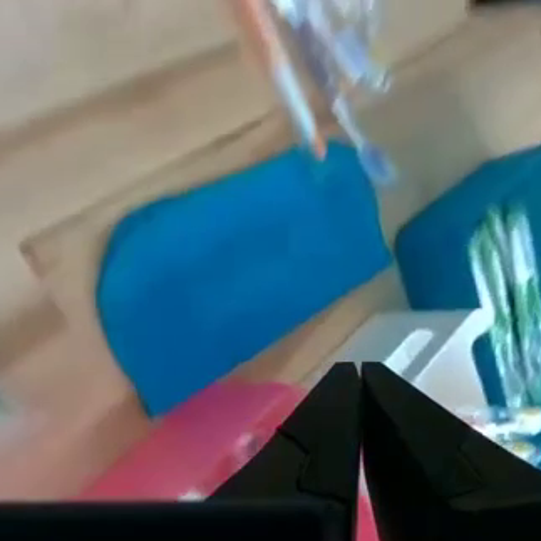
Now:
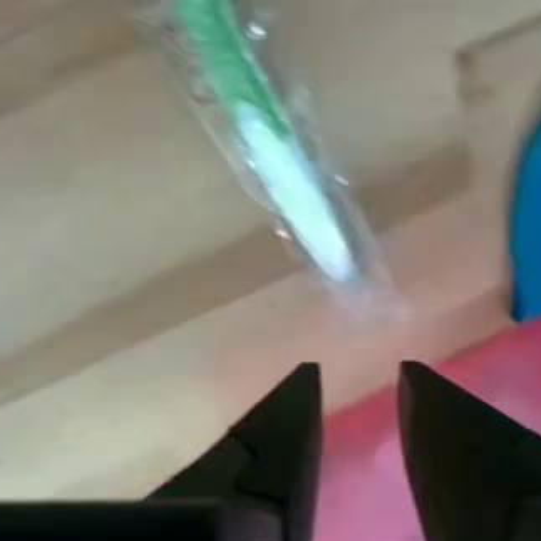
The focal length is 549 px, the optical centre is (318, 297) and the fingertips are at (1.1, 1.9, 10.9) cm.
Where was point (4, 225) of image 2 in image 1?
out of view
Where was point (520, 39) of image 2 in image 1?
[61, 234]
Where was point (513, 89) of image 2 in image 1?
[69, 261]
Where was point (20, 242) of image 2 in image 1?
out of view
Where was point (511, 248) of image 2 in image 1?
[120, 364]
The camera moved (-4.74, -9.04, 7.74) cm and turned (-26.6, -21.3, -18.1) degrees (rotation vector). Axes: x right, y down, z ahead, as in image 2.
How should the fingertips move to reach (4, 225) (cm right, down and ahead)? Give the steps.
Match in image 1: out of view, so can't triangulate
Estimated depth ≈ 13.0 cm
Right of the camera = (x − centre x) × depth / focal length = (4 − 318) × 13.0 / 549 = -7.4 cm
Down from the camera = (y − centre y) × depth / focal length = (225 − 297) × 13.0 / 549 = -1.7 cm
Offset = (right, down, depth) − fingertips = (-7.4, -1.7, 13.0) − (1.1, 1.9, 10.9) = (-8.5, -3.6, 2.1) cm
If I closed now, would that point be between the fingertips? no
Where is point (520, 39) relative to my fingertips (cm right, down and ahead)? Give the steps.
Match in image 1: (61, 234)
Lens distortion: small
Corrected for the turn = (61, 234) rotated by (26.6, 21.3, 18.1) degrees = (333, -97)
Shift in x = 333 − 520 = -187 px
Pixels from centre = 333 − 318 = 15 px
Depth = (focal length × move right − pixels from centre × move ahead) / shift = (549 × (-4.74) − 15 × 7.74) / (-187) = (-2602.26 − 116.1) / (-187) = -2718.36 / (-187) = 14.5 cm
Right of the camera = (x − centre x) × depth / focal length = (520 − 318) × 14.5 / 549 = 5.3 cm
Down from the camera = (y − centre y) × depth / focal length = (39 − 297) × 14.5 / 549 = -6.8 cm
Offset = (right, down, depth) − fingertips = (5.3, -6.8, 14.5) − (1.1, 1.9, 10.9) = (4.2, -8.7, 3.6) cm
If I closed now, would that point be between the fingertips? no
